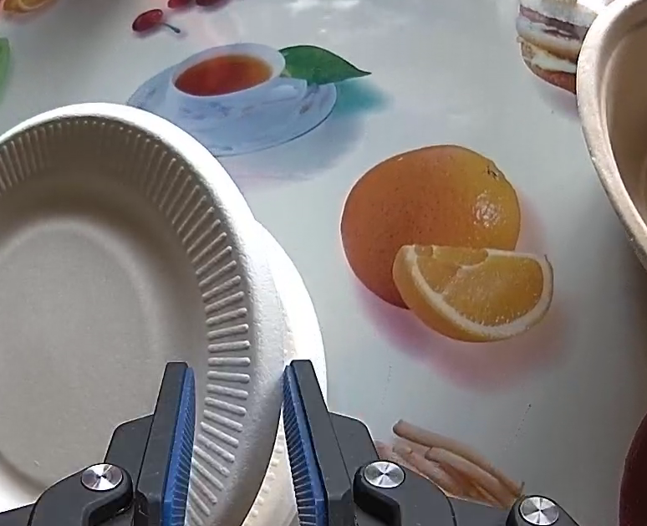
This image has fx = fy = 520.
(1) In this picture, how far from the camera is the surface at x=28, y=282, in centimetres?
Solution: 15.9 cm
(2) Who's closer to the camera, the surface at x=48, y=399 or the surface at x=249, y=318?
Solution: The surface at x=249, y=318
(3) Which one is farther, camera-wise: the surface at x=234, y=361 or the surface at x=293, y=183?
Solution: The surface at x=293, y=183
(4) What distance separates the surface at x=498, y=485 from the camera, in centimetres?
Solution: 14.4 cm
(5) If you measured straight from the surface at x=293, y=183 to the surface at x=498, y=485 with a ruler, what would you get, in centimetres?
Solution: 13.3 cm
(6) Depth of the surface at x=411, y=400 from the viewer, in centimetres?
Solution: 16.1 cm
